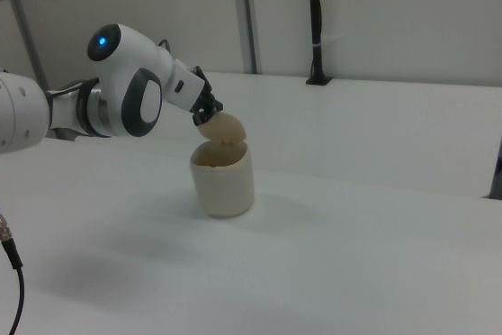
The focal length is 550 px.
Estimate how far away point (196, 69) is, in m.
1.121
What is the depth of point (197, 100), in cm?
109.0
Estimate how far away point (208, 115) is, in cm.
111.1
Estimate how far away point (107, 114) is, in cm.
89.9
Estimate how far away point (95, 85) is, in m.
0.932
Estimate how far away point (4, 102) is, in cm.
68.3
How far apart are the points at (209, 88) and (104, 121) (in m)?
0.303
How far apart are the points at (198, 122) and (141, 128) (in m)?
0.203
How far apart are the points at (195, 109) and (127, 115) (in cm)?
21.9
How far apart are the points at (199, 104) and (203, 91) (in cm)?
3.9
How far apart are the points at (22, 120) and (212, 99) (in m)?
0.508
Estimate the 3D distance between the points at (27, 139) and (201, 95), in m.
0.436
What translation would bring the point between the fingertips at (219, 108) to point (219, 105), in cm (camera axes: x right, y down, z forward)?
0.3, -0.3, -1.8
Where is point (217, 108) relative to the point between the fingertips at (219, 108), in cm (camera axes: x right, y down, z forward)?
-0.3, 0.4, -2.3
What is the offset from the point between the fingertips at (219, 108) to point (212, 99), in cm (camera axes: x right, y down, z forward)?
-1.2, -1.2, -4.2
